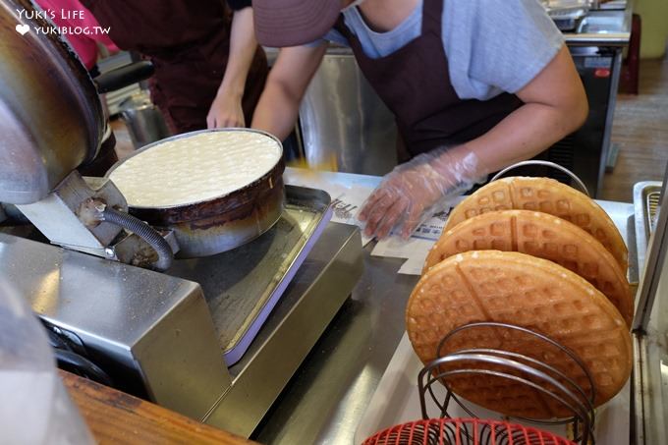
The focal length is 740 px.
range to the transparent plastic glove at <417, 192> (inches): 40.0
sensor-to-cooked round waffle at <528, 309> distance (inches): 24.4
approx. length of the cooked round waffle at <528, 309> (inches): 7.6
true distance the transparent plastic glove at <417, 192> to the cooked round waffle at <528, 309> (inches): 16.4
